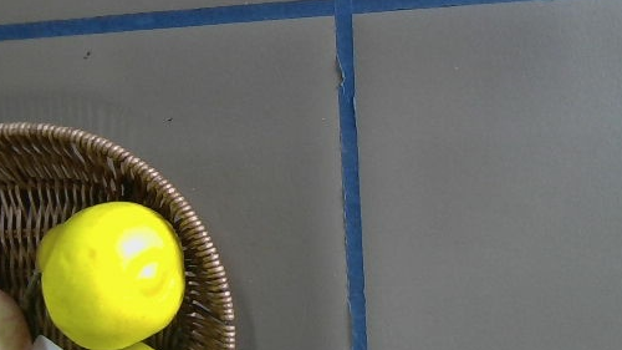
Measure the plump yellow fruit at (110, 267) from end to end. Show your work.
Actual size ≈ 7.3 cm
Opposite edges: (90, 207), (135, 341)
Size in the image = √((135 - 90)² + (341 - 207)²) = 141 px
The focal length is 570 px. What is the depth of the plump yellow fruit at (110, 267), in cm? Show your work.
Depth = focal length × actual size / size in the image = 570 × 7.3 / 141 = 29.5 cm
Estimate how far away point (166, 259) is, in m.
0.30
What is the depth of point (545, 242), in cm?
33.7
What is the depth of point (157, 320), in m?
0.30
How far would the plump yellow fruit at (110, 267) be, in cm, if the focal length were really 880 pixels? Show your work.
Depth = focal length × actual size / size in the image = 880 × 7.3 / 141 = 45.6 cm
